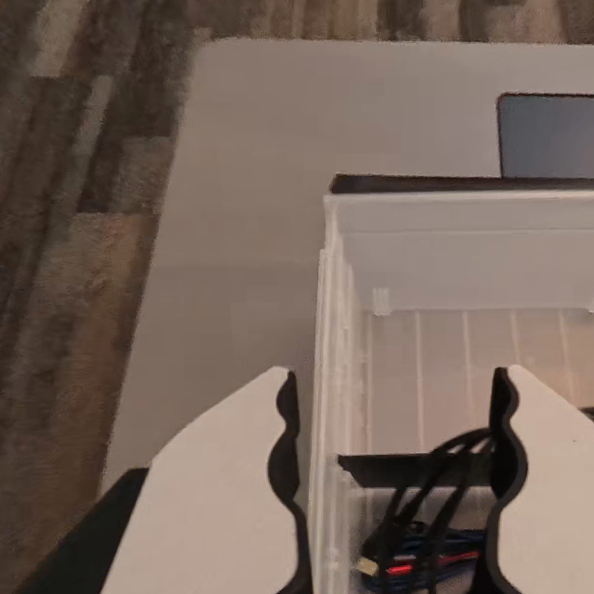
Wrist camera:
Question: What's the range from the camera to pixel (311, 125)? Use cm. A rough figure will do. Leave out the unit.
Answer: 49

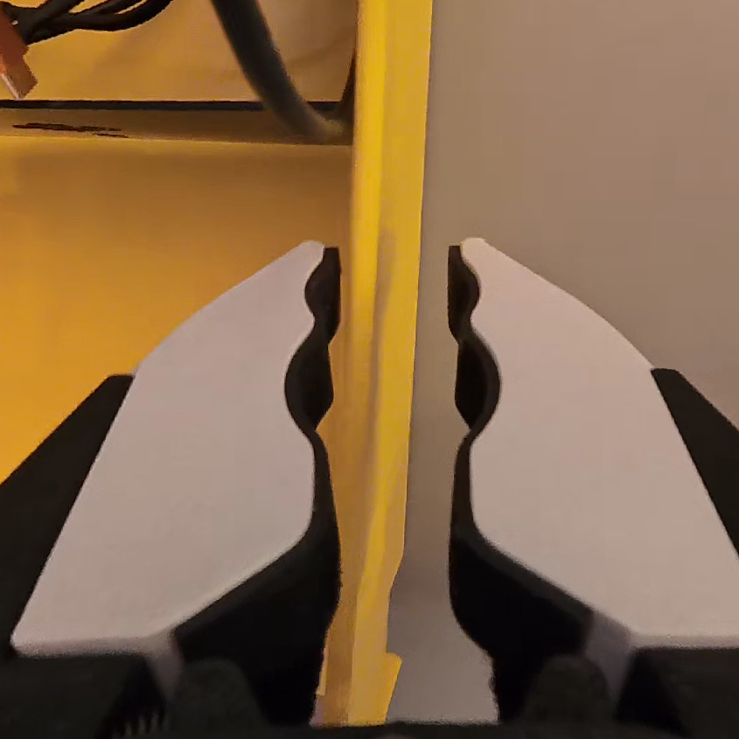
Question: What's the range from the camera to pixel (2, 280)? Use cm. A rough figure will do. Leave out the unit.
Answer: 26

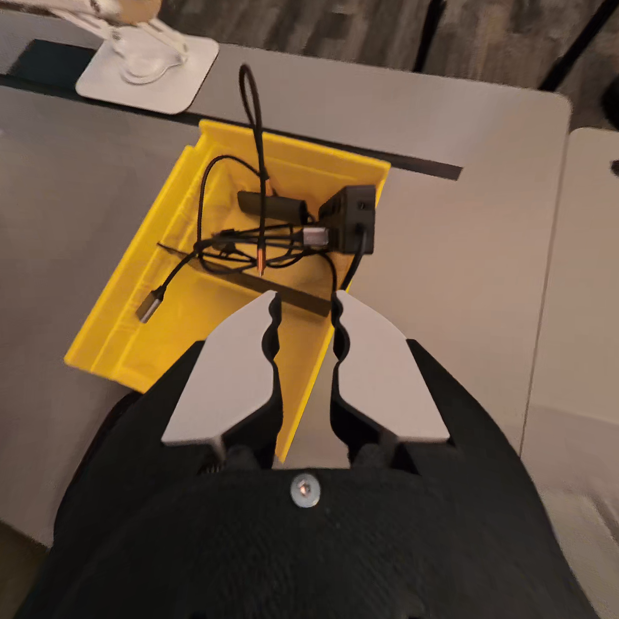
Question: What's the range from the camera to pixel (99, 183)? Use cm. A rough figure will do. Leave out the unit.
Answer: 40

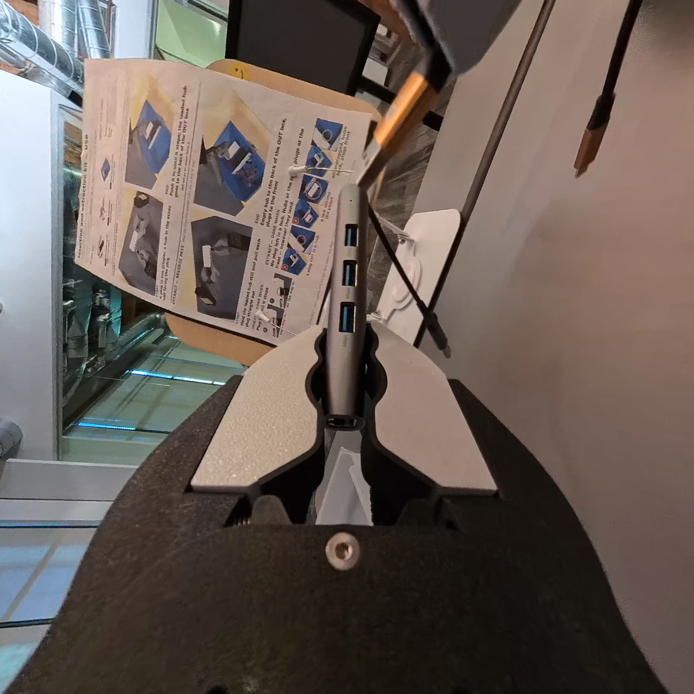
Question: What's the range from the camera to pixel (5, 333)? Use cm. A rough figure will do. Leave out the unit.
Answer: 223

